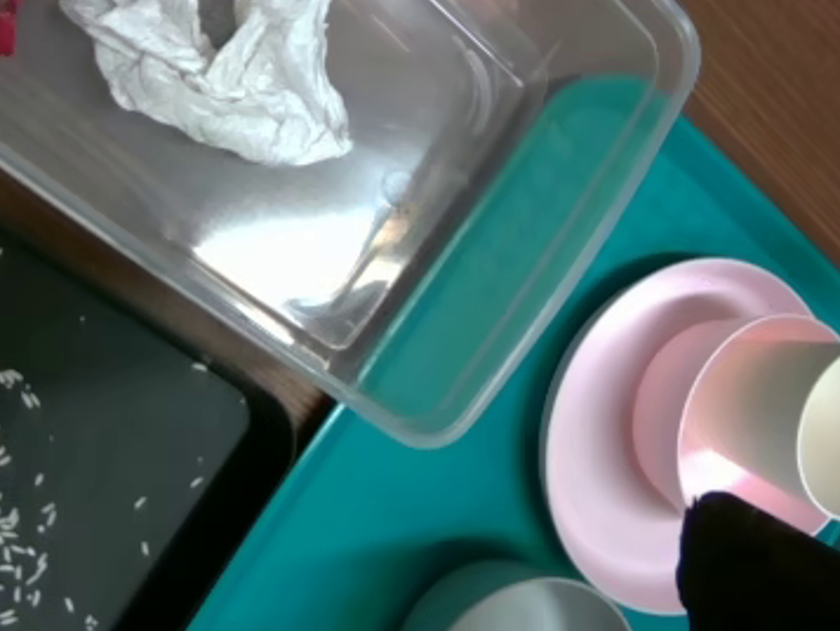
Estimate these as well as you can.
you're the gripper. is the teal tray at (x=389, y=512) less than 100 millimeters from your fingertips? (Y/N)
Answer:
N
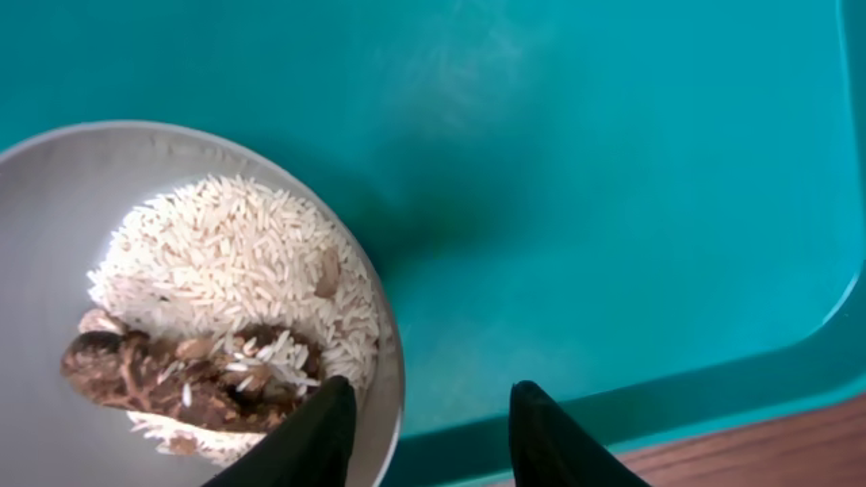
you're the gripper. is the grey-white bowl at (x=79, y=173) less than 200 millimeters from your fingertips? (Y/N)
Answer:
Y
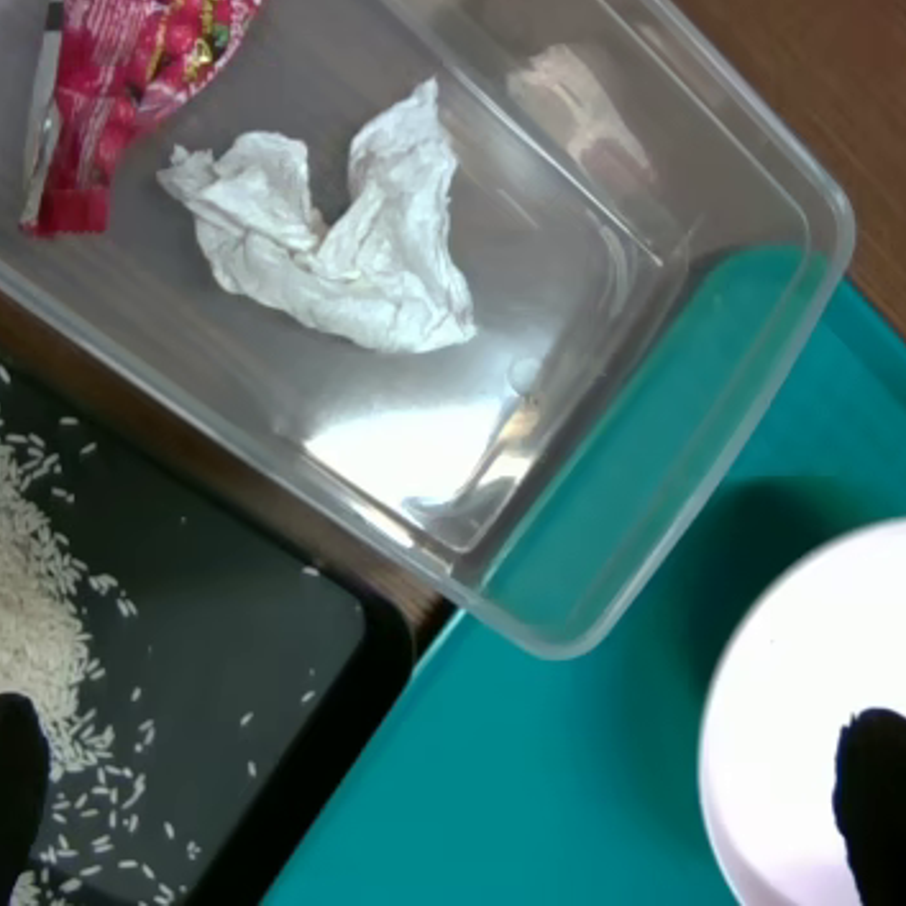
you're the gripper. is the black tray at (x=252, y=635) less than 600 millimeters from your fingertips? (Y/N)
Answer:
Y
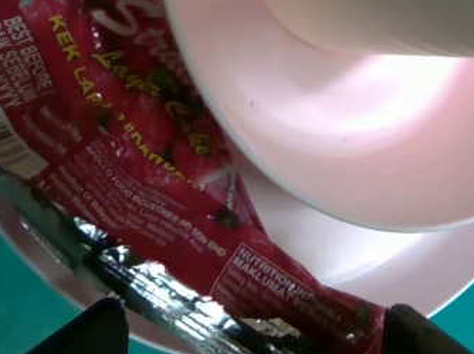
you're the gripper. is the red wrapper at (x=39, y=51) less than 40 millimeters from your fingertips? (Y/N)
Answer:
N
